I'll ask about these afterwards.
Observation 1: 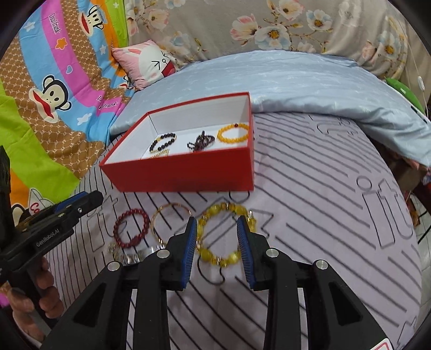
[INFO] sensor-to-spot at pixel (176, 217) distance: 20.0cm
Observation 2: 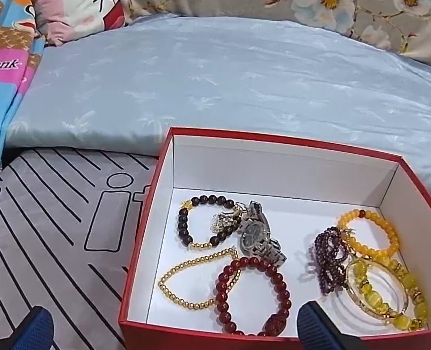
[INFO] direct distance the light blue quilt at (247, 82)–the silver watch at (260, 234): 30.5cm
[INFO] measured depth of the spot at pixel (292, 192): 29.3cm
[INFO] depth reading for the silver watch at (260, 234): 23.3cm
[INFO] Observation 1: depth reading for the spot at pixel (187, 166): 18.5cm
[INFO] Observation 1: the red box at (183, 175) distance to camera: 19.8cm
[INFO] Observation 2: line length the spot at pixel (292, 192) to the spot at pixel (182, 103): 17.5cm
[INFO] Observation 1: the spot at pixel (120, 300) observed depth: 4.9cm
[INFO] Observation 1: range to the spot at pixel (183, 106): 31.6cm
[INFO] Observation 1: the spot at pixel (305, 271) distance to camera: 6.6cm
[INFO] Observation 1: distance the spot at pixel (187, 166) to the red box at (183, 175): 1.8cm
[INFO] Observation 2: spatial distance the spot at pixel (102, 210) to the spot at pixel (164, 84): 23.3cm
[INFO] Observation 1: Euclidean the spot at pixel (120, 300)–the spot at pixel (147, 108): 50.8cm
